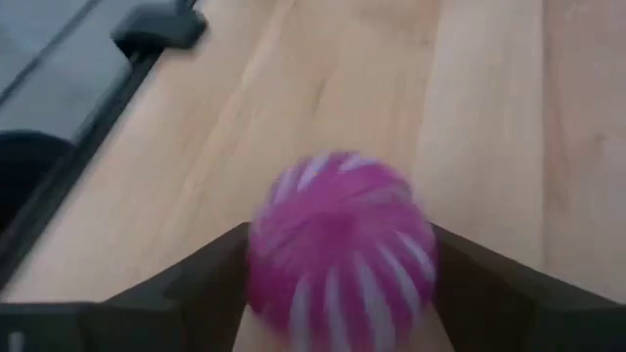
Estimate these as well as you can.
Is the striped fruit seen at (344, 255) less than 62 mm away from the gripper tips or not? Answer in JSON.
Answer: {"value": true}
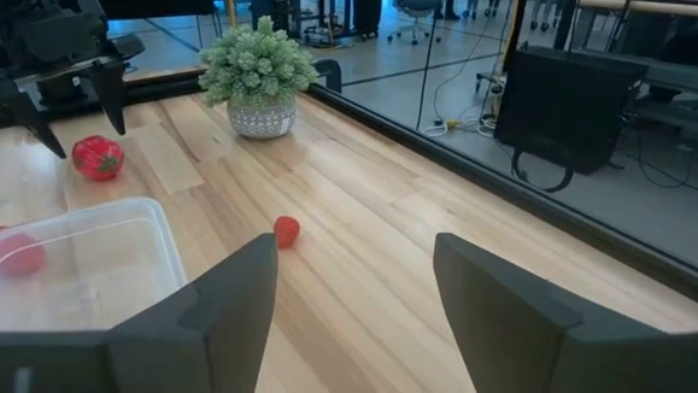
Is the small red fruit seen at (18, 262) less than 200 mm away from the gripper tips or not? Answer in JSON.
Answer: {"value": false}
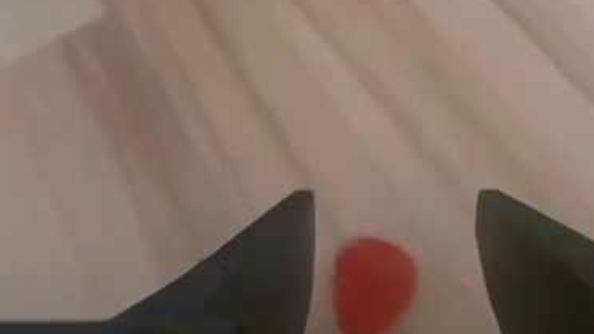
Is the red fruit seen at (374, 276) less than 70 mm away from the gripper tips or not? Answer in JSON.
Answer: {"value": true}
